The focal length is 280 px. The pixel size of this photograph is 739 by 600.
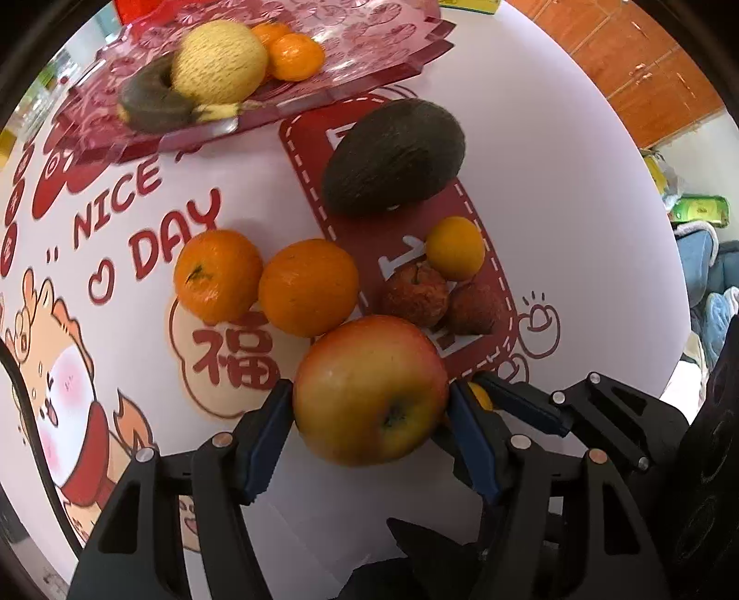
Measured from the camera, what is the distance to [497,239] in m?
0.168

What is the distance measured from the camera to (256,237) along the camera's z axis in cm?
14.4

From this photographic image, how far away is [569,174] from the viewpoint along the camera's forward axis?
19.0cm

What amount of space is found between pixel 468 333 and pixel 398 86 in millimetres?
189

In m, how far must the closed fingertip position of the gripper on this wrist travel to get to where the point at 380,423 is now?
0.037

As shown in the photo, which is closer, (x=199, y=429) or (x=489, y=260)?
(x=199, y=429)

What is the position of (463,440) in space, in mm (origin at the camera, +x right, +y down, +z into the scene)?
(35, 46, 92)

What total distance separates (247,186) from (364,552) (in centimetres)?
24.3

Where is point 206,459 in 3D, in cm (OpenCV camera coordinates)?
(-4.6, 4.2, 6.4)

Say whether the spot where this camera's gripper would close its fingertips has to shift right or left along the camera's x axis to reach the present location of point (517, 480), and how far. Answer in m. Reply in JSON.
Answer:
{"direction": "right", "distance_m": 0.041}

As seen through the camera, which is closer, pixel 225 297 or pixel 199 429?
pixel 225 297

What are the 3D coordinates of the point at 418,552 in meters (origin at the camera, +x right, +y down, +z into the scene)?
(0.029, 0.137, 0.118)

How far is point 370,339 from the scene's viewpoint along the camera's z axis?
0.097m

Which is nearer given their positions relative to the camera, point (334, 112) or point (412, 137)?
point (412, 137)

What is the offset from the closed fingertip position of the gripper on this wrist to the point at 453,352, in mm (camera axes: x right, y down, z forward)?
(49, -12, 26)

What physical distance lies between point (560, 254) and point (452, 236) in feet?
0.379

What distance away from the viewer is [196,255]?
10.4 centimetres

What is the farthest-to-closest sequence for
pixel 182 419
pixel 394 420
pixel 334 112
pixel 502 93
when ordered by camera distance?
pixel 502 93
pixel 334 112
pixel 182 419
pixel 394 420

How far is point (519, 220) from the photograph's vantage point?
173 mm

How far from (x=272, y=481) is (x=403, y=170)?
176mm

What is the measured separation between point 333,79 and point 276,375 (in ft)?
0.631

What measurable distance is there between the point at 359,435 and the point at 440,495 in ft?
0.351

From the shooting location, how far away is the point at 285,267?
0.109m

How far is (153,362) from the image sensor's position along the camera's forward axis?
0.128 m

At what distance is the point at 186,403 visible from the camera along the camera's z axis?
0.130m

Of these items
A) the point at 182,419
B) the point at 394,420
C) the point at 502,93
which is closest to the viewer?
the point at 394,420

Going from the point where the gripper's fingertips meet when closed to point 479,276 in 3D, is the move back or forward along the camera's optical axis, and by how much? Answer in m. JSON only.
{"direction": "forward", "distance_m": 0.032}
